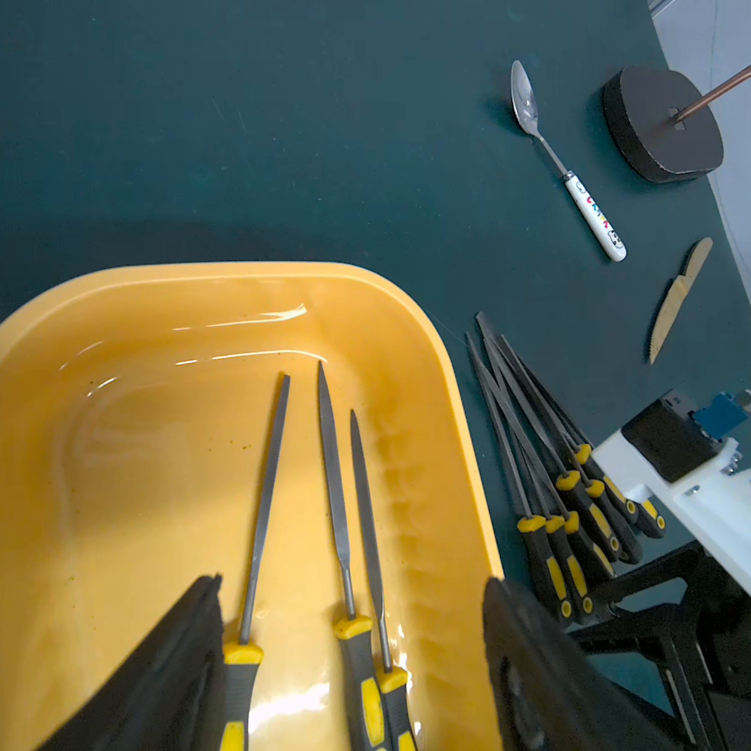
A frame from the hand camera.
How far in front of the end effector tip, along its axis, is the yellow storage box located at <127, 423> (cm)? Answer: 8.2
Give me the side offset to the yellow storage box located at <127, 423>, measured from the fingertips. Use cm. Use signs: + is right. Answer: -9.6
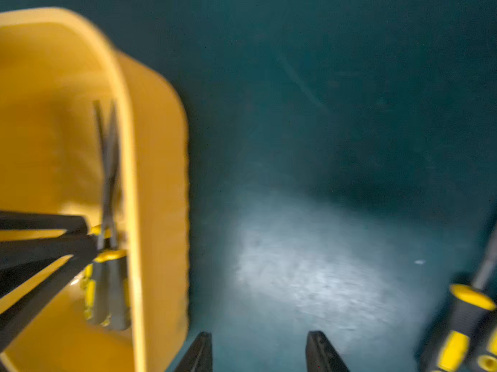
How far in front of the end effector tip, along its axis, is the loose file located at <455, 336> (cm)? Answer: 3.3
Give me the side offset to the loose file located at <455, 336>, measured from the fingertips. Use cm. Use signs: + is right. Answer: 11.9
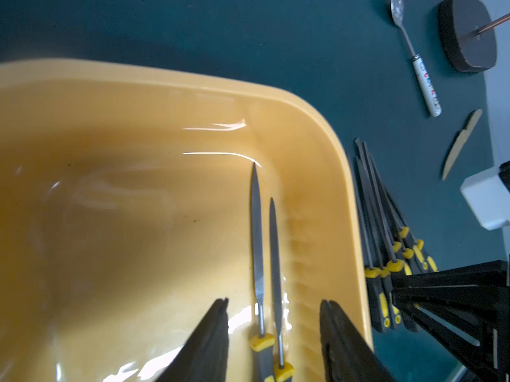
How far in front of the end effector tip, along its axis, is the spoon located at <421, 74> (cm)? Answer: 27.1
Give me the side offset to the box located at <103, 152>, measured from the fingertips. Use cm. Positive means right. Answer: -9.2
